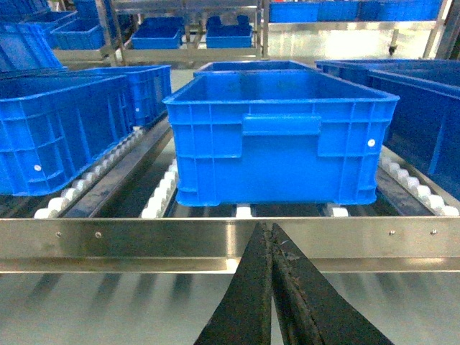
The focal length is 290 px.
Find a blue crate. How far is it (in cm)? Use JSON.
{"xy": [286, 136], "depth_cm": 39.4}
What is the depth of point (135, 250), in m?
0.416
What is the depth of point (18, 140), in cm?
45.1
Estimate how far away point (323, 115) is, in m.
0.380
